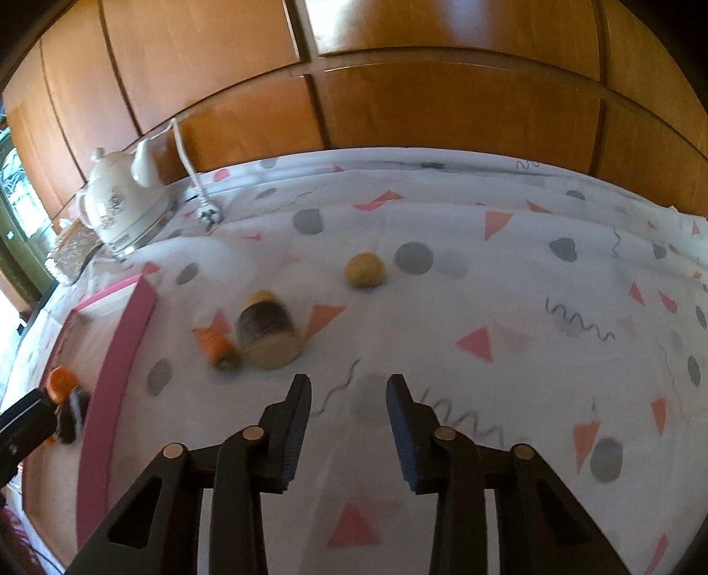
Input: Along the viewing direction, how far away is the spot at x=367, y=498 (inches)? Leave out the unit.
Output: 4.3
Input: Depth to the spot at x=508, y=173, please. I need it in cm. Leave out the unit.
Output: 26.2
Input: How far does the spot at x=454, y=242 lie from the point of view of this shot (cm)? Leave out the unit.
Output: 20.3
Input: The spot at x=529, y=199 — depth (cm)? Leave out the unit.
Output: 23.1
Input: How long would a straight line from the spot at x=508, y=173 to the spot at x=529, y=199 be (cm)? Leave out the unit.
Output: 5.6
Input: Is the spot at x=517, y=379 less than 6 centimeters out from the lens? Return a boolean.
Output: False
